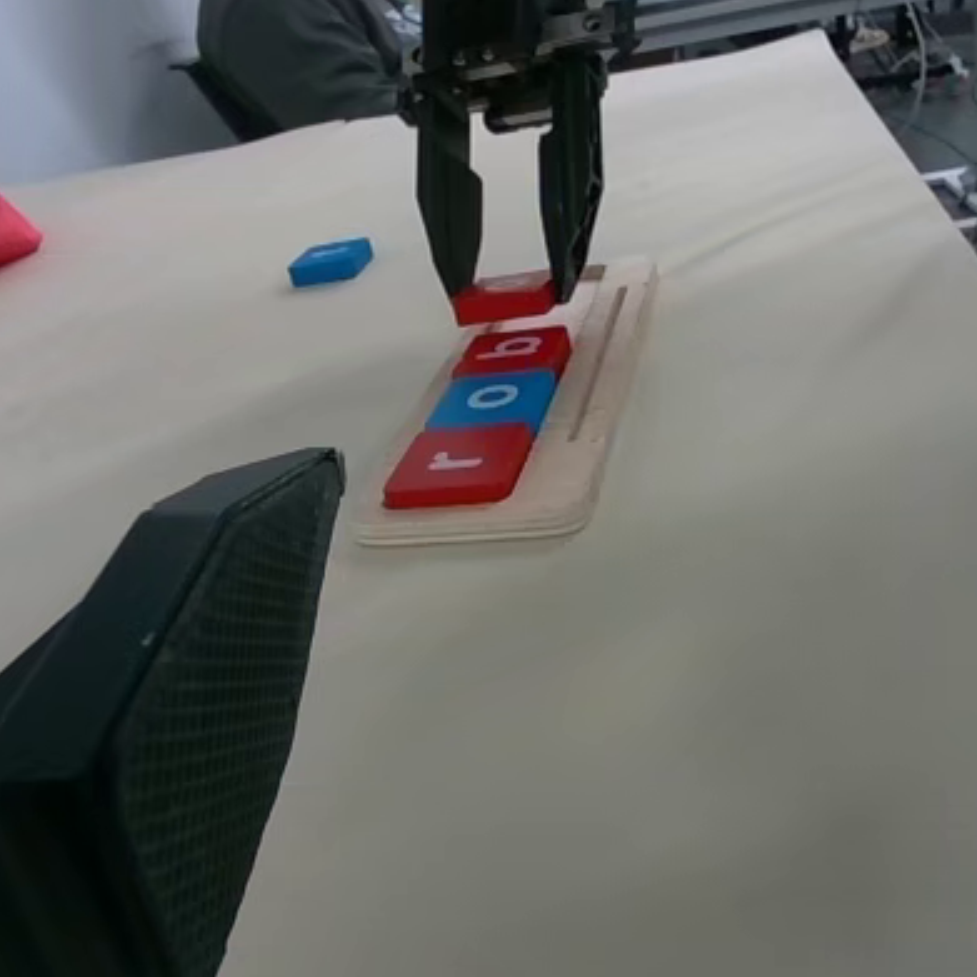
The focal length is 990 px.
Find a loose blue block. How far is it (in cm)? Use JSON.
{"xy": [333, 266], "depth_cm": 40.2}
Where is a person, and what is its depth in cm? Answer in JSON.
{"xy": [281, 1], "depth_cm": 89.8}
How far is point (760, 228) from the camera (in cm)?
35.8
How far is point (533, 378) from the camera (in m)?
0.259
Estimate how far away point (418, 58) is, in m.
0.289
